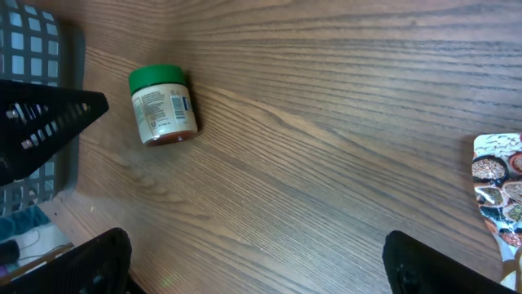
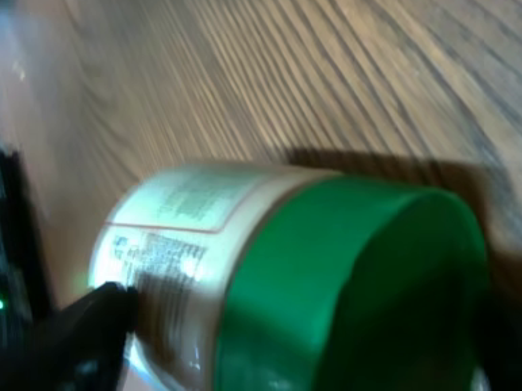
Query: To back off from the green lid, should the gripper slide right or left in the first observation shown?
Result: right
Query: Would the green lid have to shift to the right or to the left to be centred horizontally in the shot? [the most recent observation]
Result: left
